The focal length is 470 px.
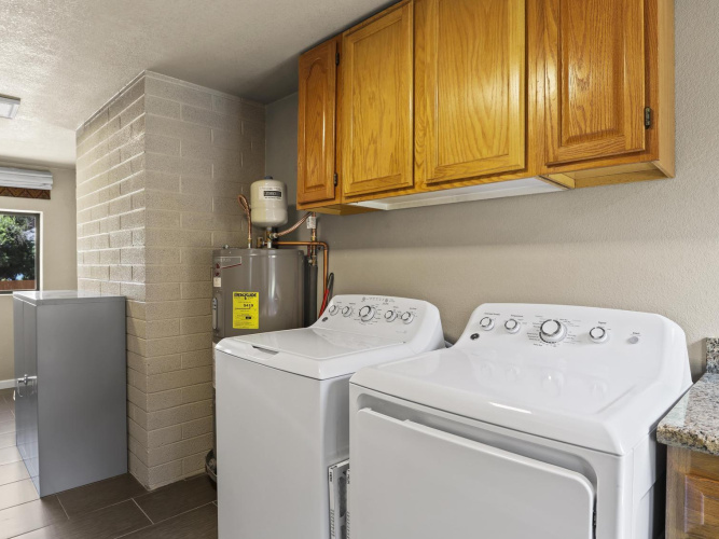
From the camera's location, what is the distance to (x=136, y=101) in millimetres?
2562

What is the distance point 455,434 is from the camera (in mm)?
1149

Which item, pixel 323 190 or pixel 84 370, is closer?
pixel 323 190

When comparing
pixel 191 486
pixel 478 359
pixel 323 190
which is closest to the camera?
pixel 478 359

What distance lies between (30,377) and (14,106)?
172cm

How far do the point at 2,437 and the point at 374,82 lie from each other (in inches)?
139

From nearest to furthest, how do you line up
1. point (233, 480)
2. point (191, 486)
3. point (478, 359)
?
point (478, 359) < point (233, 480) < point (191, 486)

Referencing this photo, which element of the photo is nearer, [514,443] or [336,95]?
[514,443]

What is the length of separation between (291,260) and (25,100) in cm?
202

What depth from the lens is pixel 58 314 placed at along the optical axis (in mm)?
2475

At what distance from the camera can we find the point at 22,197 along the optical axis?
4506 mm

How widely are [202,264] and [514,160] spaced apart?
186 cm

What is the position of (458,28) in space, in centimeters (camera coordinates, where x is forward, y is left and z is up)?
(165, -33, 83)

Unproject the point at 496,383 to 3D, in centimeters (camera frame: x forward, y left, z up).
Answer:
(121, -34, -28)

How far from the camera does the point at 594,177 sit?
1.59 metres

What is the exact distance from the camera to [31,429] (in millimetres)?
2510

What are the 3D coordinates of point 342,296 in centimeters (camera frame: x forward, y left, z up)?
(230, 9, -13)

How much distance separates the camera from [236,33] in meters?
2.09

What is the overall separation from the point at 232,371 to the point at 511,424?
111 cm

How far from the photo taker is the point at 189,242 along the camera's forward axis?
2.64 meters

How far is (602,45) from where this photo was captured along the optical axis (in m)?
1.35

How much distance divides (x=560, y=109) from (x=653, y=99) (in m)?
0.23

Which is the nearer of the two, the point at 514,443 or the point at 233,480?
the point at 514,443
